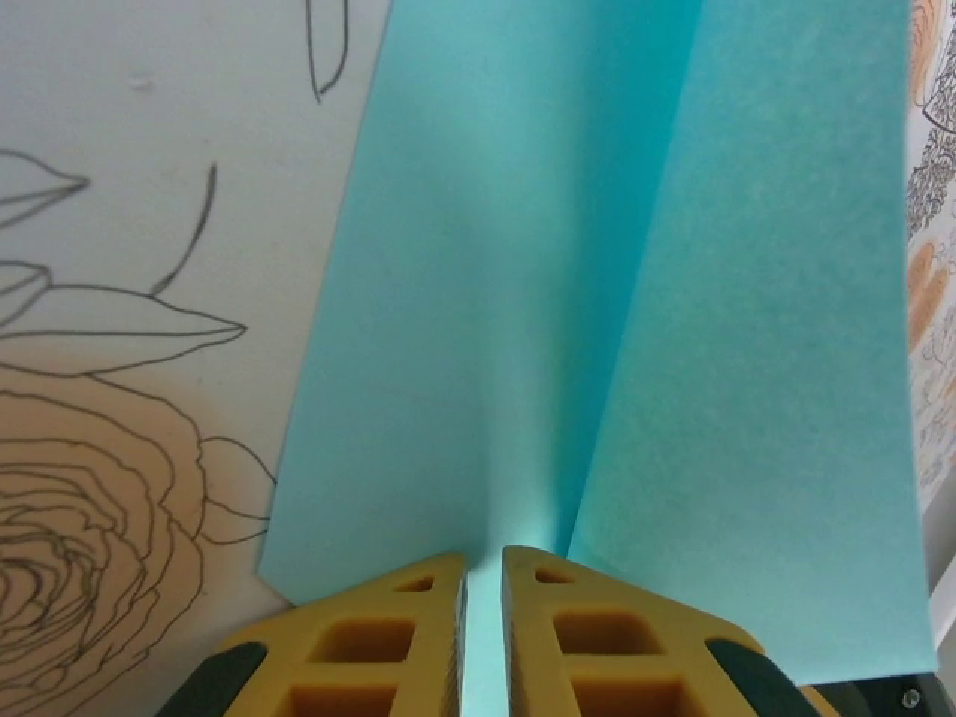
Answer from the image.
**Question:** Depth of the paper seen at [174, 150] from the viewer, in cm? Use a full sentence.
**Answer:** The depth of the paper seen at [174, 150] is 4.6 cm.

**Question:** The gripper must shift which way to line up with the paper seen at [174, 150], left or right? Use a full sentence.
**Answer:** The paper seen at [174, 150] lies to the gripper's left.

